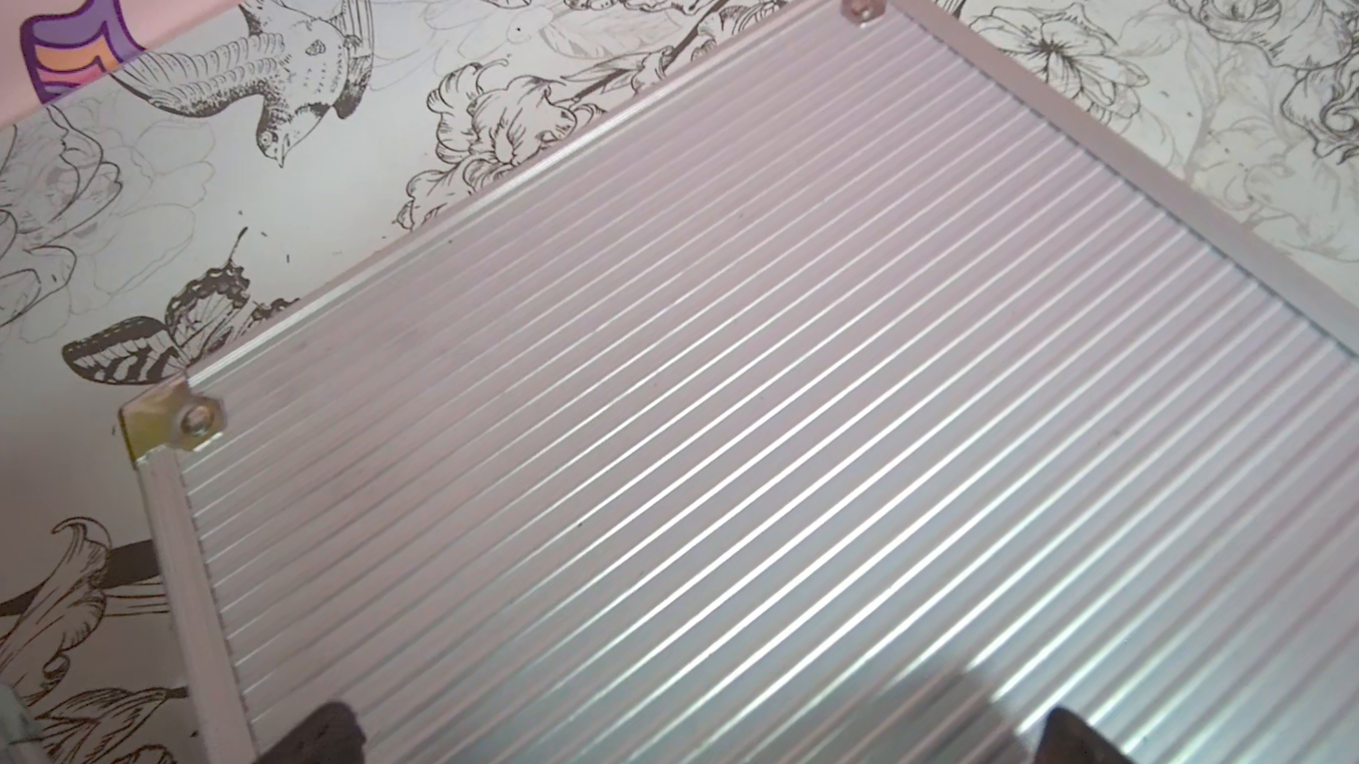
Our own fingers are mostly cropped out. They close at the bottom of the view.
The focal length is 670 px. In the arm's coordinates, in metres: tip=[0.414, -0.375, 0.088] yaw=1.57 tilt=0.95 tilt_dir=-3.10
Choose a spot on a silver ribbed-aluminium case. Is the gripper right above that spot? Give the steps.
Silver ribbed-aluminium case: at (839, 432)
Going straight down, the gripper lands at: (702, 745)
Error right in the picture ≈ 0.026 m
Error up in the picture ≈ 0.048 m
Picture right, in the arm's axes = (cos(yaw), sin(yaw)) = (cos(1.57), sin(1.57)) = (0.001, 1.000)
Picture up, in the arm's axes = (-sin(yaw), cos(yaw)) = (-1.000, 0.001)
Move = error right × picture right + error up × picture up = 0.026 × (0.001, 1.000) + 0.048 × (-1.000, 0.001) = (-0.048, 0.026) m
Target = tip + move = (0.414, -0.375) + (-0.048, 0.026) = (0.366, -0.349) m
Distance to move = √((-0.048)² + 0.026²) = 0.055 m
Lined up (within 0.02 m)? 0.055 ≥ 0.02, so no
